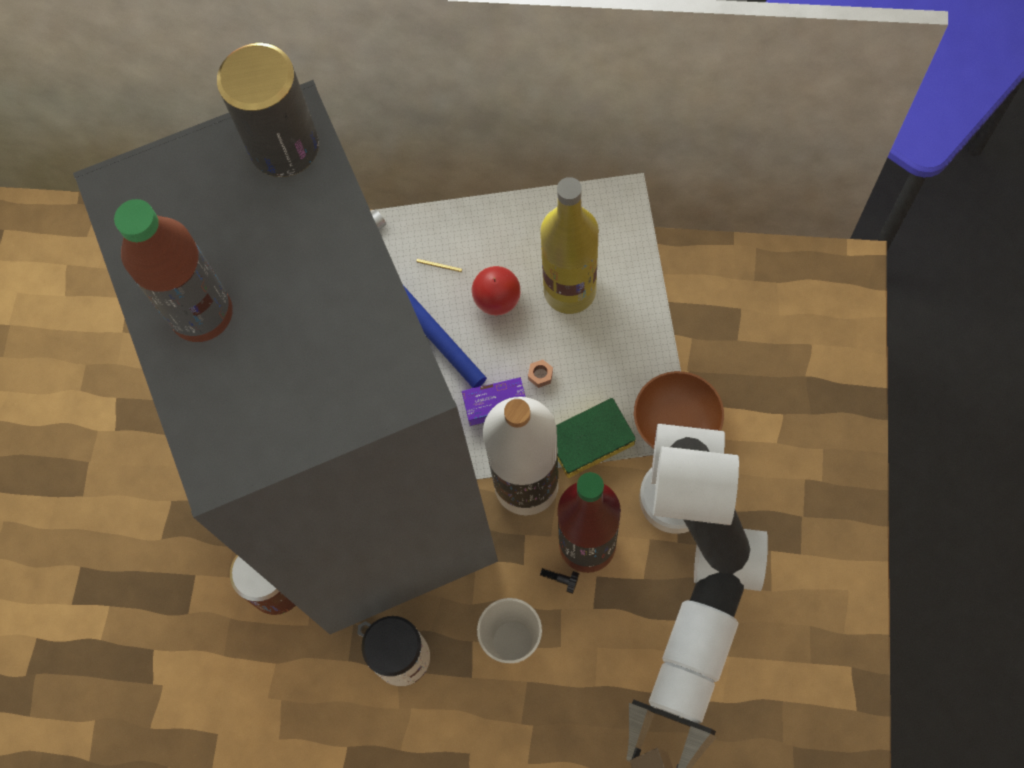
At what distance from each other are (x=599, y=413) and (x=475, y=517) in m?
0.34

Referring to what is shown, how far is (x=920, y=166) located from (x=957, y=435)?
0.59 metres

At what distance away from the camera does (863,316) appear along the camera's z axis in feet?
5.88

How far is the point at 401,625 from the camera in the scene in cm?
156.2

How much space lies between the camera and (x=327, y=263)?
114.4 centimetres

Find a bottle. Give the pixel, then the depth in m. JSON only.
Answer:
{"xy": [172, 272], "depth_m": 1.002}

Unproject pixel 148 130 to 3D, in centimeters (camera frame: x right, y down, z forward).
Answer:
(-58.5, -40.8, 204.2)

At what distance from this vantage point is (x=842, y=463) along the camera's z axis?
1720 millimetres

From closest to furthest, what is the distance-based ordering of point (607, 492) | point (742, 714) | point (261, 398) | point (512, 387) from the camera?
point (261, 398) < point (607, 492) < point (742, 714) < point (512, 387)

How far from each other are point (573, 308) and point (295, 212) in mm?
693

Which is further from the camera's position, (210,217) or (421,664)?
(421,664)

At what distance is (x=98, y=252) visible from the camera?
6.169 ft

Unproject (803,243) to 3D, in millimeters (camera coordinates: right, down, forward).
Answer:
(422, -203, 1834)

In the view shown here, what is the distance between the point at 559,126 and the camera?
75.44 inches

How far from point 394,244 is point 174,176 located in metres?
0.69

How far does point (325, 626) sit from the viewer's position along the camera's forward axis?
161.8 cm

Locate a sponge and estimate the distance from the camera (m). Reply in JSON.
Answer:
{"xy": [592, 437], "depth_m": 1.717}

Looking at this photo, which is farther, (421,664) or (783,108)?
(783,108)

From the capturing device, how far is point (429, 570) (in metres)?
1.58
